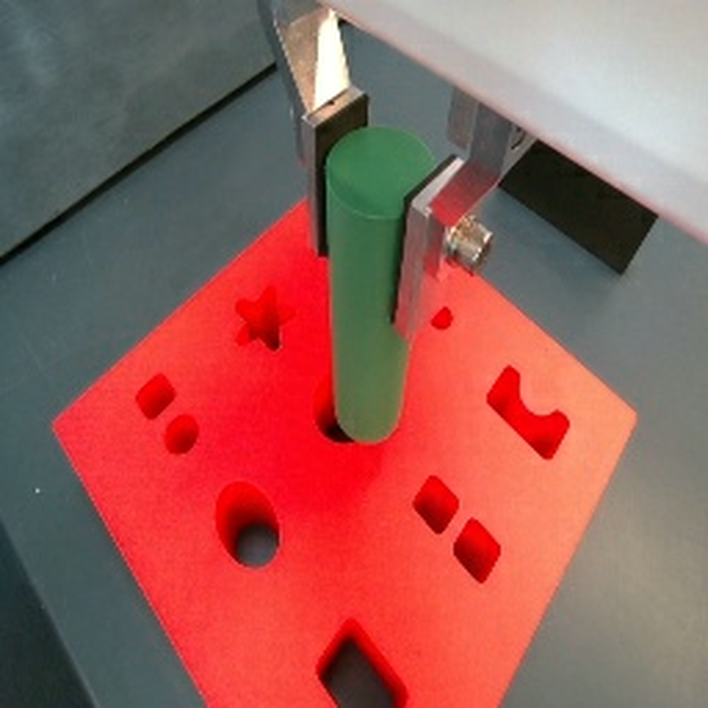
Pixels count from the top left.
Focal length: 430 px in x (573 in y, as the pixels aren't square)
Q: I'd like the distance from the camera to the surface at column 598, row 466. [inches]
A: 8.9 in
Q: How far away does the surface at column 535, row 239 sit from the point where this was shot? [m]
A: 0.364 m
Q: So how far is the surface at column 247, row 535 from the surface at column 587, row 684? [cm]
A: 19.6 cm
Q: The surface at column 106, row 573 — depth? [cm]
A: 24.5 cm
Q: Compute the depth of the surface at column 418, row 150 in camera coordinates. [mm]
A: 129 mm
